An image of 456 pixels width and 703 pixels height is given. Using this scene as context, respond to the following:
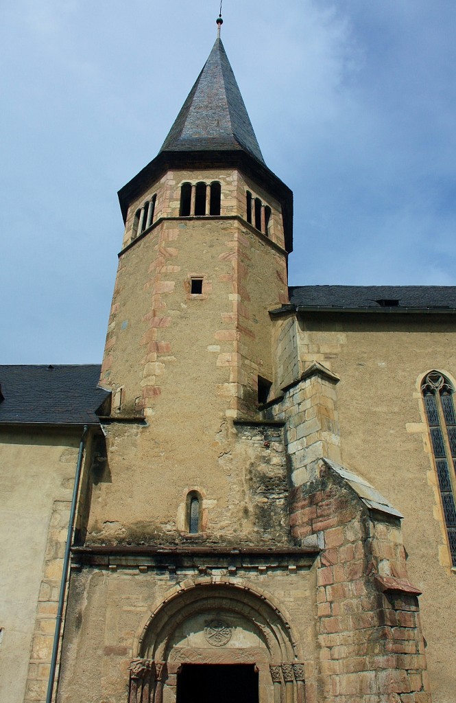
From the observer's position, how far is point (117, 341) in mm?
12789

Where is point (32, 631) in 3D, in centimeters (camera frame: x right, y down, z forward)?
(-286, 409, 866)

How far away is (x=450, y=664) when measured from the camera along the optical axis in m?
8.62

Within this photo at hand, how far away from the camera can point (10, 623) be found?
8719 mm

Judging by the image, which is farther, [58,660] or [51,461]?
[51,461]

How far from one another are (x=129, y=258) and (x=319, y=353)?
551 cm

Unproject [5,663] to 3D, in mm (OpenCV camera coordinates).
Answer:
(-3198, 4472, 8484)

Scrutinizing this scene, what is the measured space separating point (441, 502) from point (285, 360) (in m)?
3.88

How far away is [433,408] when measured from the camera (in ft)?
36.0

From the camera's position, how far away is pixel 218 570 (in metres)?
9.14

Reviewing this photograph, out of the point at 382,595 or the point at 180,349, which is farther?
the point at 180,349

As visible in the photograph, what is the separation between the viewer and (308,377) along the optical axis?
10.8m

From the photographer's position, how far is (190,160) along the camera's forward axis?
48.1 ft

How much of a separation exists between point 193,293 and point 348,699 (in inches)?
310

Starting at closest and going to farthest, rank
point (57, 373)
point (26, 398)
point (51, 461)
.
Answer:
point (51, 461), point (26, 398), point (57, 373)

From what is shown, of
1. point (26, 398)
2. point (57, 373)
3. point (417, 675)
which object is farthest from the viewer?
point (57, 373)

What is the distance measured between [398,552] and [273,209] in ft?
31.1

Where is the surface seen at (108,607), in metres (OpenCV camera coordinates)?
(-1.79, 3.83, 8.85)

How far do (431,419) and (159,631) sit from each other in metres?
5.96

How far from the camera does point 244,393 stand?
11.3m

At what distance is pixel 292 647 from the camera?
8664mm

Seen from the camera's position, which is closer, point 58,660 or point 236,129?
point 58,660

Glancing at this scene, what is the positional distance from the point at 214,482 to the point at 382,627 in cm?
364
